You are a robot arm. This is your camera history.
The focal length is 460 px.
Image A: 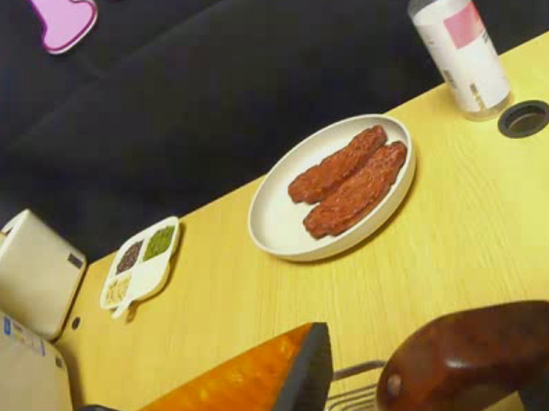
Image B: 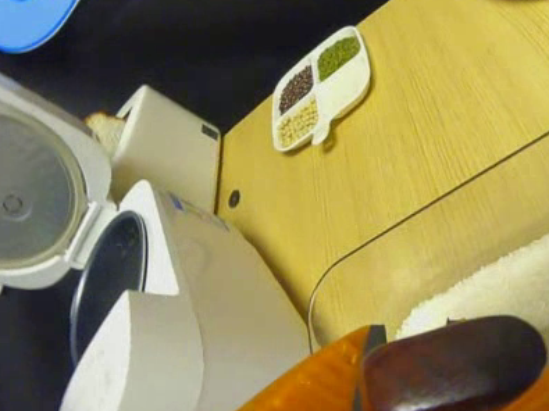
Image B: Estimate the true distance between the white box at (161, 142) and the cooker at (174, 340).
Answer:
Somewhere around 41.3 cm.
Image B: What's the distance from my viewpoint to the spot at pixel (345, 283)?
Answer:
Roughly 37.2 cm from the viewpoint.
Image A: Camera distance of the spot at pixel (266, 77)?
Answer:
That's 65.1 cm.
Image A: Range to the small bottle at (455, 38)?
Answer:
Maybe 36.0 cm.
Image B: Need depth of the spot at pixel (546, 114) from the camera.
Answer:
Its depth is about 28.2 cm.
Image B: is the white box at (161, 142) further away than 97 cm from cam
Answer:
no
